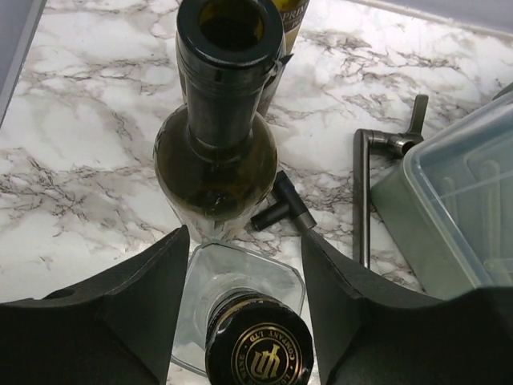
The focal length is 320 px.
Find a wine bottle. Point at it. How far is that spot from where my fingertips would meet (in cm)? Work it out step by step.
Where the fingertips would meet: pixel (244, 236), depth ~ 14.9 cm
Wine bottle: pixel (259, 341), depth ~ 7.9 cm
Ahead = object depth - fingertip depth = 7.9 - 14.9 = -7.0 cm
Right of the fingertips ~ 0.7 cm
Down from the fingertips ~ 1.8 cm
Distance = sqrt(ahead**2 + right**2 + down**2) = sqrt((-7.0)**2 + 0.7**2 + 1.8**2) = 7.3 cm
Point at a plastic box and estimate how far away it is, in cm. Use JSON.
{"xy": [444, 202], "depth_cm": 27.4}
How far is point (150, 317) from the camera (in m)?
0.09
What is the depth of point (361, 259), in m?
0.35
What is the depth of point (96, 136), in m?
0.36
